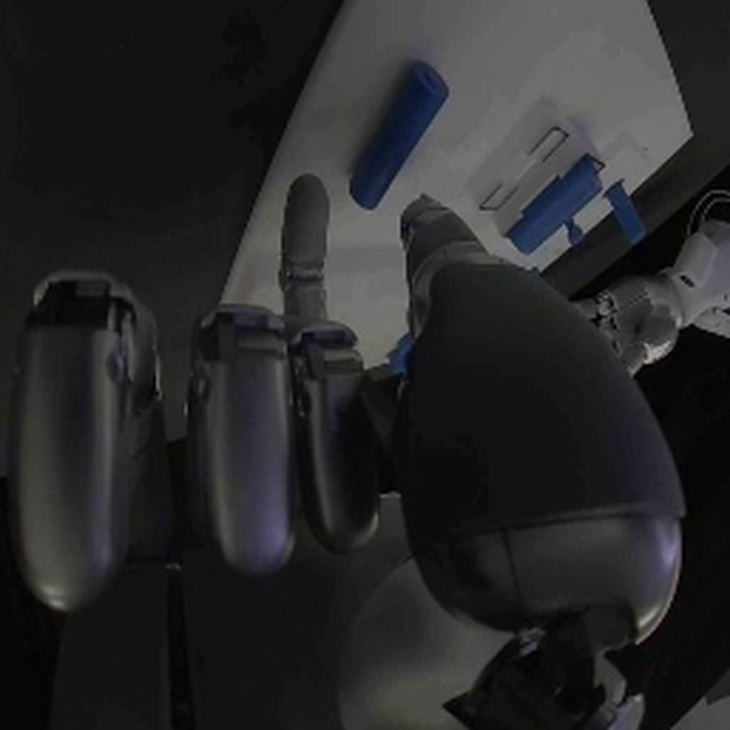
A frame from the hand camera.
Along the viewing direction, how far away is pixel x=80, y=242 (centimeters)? Looks like 12.2cm.
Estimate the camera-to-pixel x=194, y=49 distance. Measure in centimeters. I'd estimate 8.3cm.
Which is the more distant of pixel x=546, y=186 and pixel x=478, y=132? The farther one is pixel x=546, y=186.
